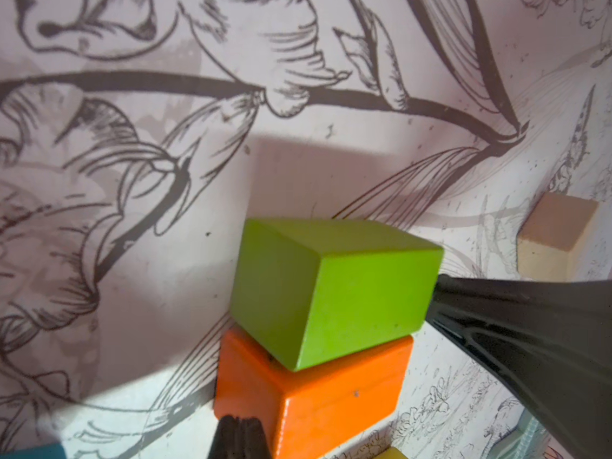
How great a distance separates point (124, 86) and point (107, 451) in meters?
0.090

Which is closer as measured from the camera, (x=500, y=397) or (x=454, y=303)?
(x=454, y=303)

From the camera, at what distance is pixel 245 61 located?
90 mm

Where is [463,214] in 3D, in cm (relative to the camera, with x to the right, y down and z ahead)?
(7.8, -0.7, 20.6)

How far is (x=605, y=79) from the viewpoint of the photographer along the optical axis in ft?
1.003

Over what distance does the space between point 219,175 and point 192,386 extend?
61 millimetres

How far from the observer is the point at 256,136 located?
0.324 ft

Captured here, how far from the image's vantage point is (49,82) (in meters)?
0.061

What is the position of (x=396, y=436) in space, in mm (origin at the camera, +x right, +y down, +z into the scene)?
(53, 119, 236)

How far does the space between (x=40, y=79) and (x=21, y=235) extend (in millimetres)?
29

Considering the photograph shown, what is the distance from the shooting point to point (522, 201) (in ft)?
0.864

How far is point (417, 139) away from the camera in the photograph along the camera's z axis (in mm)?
156

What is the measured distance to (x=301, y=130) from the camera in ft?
0.361

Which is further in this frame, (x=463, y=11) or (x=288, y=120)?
(x=463, y=11)

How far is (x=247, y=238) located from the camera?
104 millimetres

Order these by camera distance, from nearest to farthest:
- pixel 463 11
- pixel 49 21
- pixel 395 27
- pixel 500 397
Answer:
1. pixel 49 21
2. pixel 395 27
3. pixel 463 11
4. pixel 500 397

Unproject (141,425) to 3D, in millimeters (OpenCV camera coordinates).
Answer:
(-48, 53, 98)

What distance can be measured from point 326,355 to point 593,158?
1.155ft

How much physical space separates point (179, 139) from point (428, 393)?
0.759 feet

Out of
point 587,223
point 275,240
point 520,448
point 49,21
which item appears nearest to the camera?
point 49,21

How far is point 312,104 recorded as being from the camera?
0.110m

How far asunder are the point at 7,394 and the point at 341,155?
0.111 metres

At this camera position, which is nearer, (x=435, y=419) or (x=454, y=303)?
(x=454, y=303)
